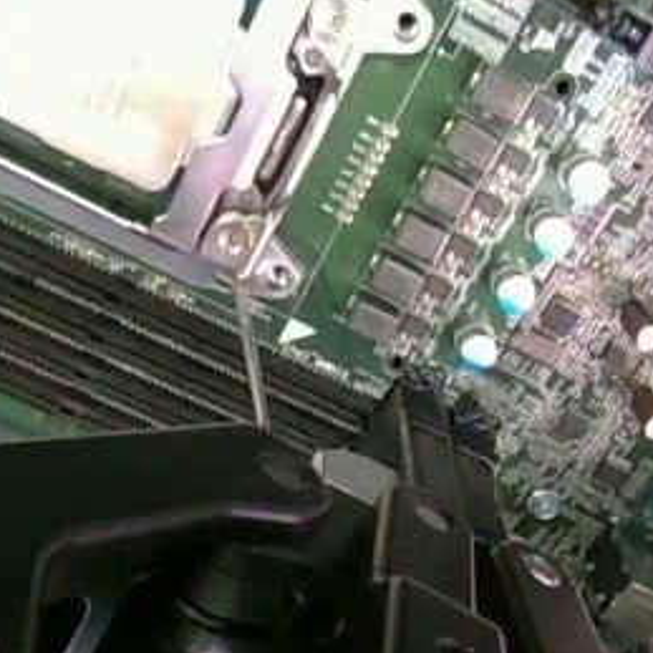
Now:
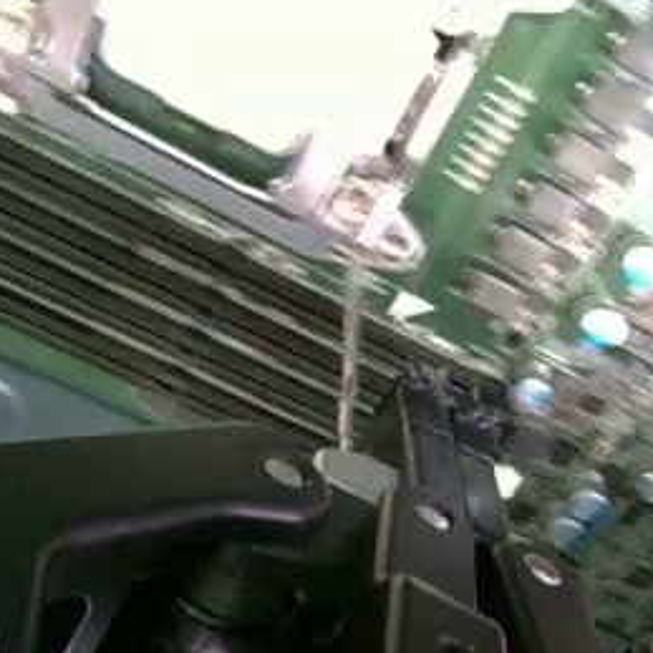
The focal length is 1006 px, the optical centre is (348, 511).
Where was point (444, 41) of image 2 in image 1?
[308, 81]
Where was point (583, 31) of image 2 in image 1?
[445, 73]
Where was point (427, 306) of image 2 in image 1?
[310, 331]
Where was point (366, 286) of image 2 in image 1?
[253, 313]
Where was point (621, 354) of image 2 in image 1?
[502, 376]
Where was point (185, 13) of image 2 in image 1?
[60, 60]
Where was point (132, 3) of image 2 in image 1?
[10, 51]
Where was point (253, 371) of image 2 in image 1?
[151, 396]
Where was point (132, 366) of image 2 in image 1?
[34, 391]
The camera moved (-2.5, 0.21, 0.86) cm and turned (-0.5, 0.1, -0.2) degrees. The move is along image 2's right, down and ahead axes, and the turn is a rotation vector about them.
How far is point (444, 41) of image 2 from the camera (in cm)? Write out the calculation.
Match in image 1: (308, 81)
Lens distortion: small
With the camera's turn undone = (308, 81) rotated by (0.5, -0.1, 0.2) degrees = (308, 70)
Parallax in x = 308 - 444 = -136 px
Pixels from centre = 308 - 348 = -40 px
Depth = (focal length * move right - pixels from centre * move ahead) / parallax = (1006 * (-2.5) - (-40) * 0.86) / (-136) = (-2515 - (-34.4)) / (-136) = -2480.6 / (-136) = 18.2 cm
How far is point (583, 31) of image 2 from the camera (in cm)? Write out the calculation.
Match in image 1: (445, 73)
Lens distortion: small
With the camera's turn undone = (445, 73) rotated by (0.5, -0.1, 0.2) degrees = (445, 63)
Parallax in x = 445 - 583 = -138 px
Pixels from centre = 445 - 348 = 97 px
Depth = (focal length * move right - pixels from centre * move ahead) / parallax = (1006 * (-2.5) - 97 * 0.86) / (-138) = (-2515 - 83.42) / (-138) = -2598.42 / (-138) = 18.8 cm
